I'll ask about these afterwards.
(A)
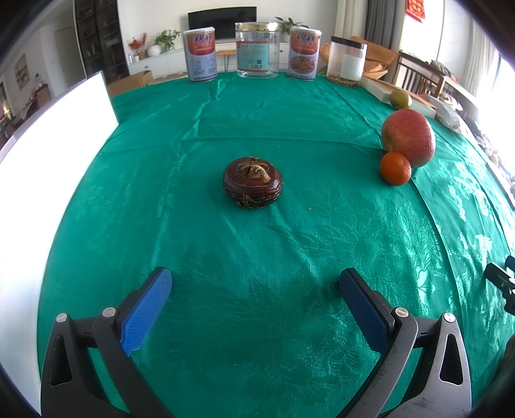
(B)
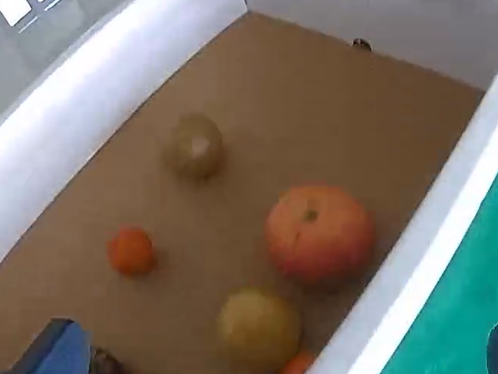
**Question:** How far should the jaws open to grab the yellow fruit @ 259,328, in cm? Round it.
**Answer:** 5 centimeters

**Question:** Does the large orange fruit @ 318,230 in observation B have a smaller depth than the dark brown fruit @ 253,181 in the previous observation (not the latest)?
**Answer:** no

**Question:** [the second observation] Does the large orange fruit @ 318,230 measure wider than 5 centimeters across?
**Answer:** yes

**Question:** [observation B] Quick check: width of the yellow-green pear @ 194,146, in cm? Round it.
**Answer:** 5 centimeters

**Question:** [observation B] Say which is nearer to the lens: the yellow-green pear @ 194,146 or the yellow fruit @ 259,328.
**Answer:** the yellow fruit

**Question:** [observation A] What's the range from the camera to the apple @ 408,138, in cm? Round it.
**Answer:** 14 centimeters

